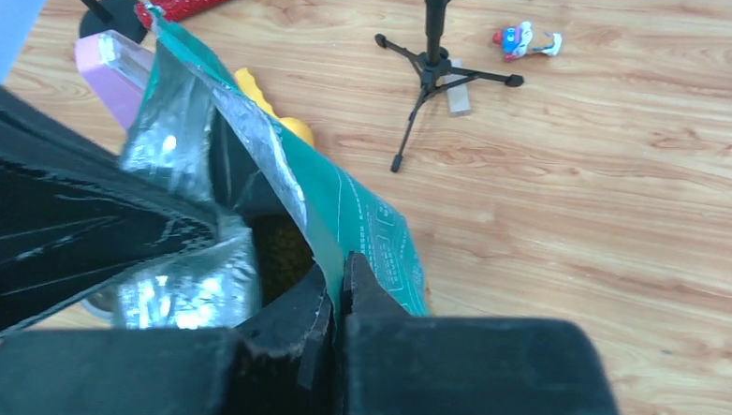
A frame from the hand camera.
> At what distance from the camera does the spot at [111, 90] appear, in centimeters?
37.0 centimeters
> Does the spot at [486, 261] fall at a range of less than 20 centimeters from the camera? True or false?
false
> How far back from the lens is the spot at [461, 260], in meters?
0.454 meters
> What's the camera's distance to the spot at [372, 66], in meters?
0.542 meters
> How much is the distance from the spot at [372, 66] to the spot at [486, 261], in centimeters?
29.4 centimeters
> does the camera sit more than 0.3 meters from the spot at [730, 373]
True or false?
true
